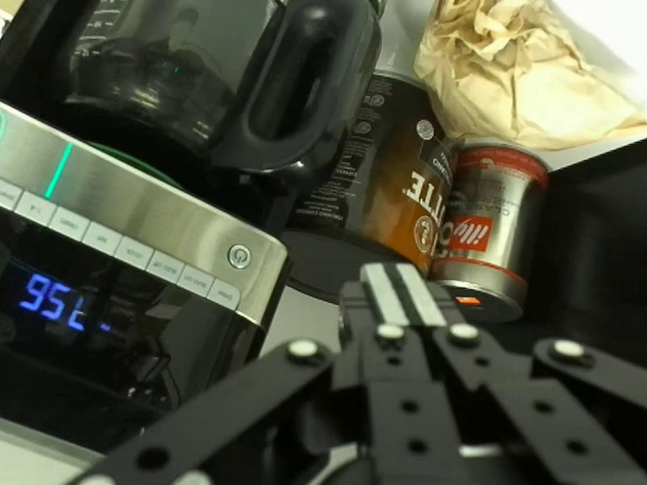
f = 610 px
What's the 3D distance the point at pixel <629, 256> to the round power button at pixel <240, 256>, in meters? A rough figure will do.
0.33 m.

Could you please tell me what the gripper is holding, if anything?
Nothing that can be seen.

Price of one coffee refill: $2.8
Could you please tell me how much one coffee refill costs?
One coffee refill costs $2.8.

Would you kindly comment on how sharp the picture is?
The picture is somewhat soft, with the gripper in the foreground looking blurry.

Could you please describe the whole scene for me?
A coffee maker with a dark carafe, a row of buttons and a lit digital display sits at an angle on the left. Beside it are two cans, one of them silver and red with an illy label, and a crumpled tan paper bag. A black gripper reaches in from the bottom of the view.

